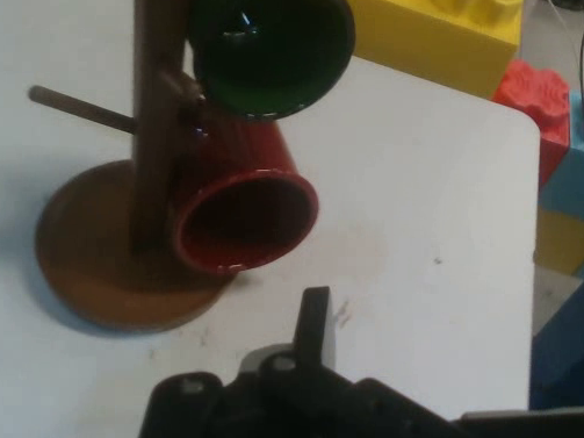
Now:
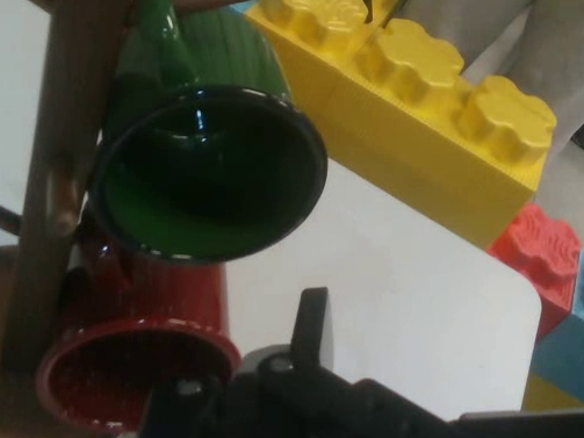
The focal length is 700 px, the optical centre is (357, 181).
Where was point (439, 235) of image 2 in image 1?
[441, 92]
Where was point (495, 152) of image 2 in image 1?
[474, 19]
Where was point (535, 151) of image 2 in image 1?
[511, 9]
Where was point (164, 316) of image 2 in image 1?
[251, 169]
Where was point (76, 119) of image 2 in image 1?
[169, 26]
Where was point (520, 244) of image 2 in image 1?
[514, 98]
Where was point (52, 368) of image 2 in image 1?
[183, 227]
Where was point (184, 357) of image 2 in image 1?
[268, 212]
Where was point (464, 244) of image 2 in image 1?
[464, 95]
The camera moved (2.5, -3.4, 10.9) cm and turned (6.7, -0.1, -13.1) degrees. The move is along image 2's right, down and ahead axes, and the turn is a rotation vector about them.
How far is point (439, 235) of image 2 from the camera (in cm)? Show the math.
Same point in image 1: (441, 92)
Lens distortion: small
With the camera's turn undone = (441, 92) rotated by (-6.7, 0.1, 13.1) degrees = (450, 195)
Parallax in y = 195 - 235 = -40 px
Pixels from centre = 195 - 181 = 14 px
Depth = (focal length × move down - pixels from centre × move ahead) / parallax = (700 × (-3.4) - 14 × 10.9) / (-40) = (-2380 - 152.6) / (-40) = -2532.6 / (-40) = 63.3 cm
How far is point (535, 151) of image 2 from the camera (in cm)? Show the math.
Same point in image 1: (511, 9)
Lens distortion: small
With the camera's turn undone = (511, 9) rotated by (-6.7, 0.1, 13.1) degrees = (535, 131)
Parallax in y = 131 - 151 = -20 px
Pixels from centre = 131 - 181 = -50 px
Depth = (focal length × move down - pixels from centre × move ahead) / parallax = (700 × (-3.4) - (-50) × 10.9) / (-20) = (-2380 - (-545)) / (-20) = -1835 / (-20) = 91.8 cm
